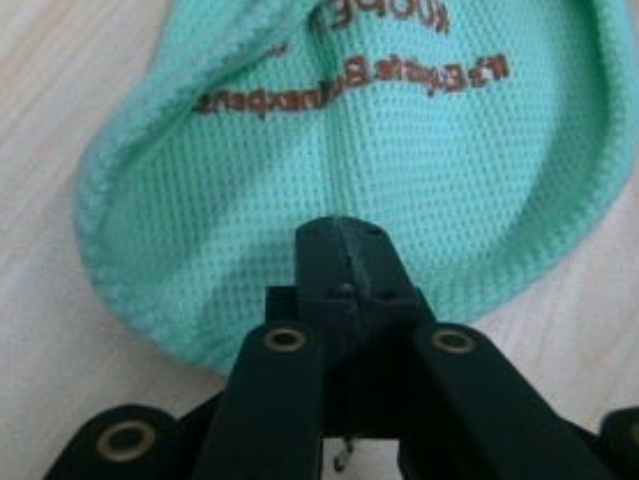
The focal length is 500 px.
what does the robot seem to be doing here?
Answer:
gripping or handling a piece of fabric
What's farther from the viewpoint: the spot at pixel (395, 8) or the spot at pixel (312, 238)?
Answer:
The spot at pixel (395, 8).
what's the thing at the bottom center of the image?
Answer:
a black robot gripper
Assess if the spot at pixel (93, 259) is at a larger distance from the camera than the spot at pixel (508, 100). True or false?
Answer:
False.
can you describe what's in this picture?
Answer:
a black gripper reaches over a mint green knitted fabric item with brown lettering, lying on a light wood-look surface.
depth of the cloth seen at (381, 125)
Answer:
0.112 metres.
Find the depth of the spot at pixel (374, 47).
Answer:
0.120 metres.
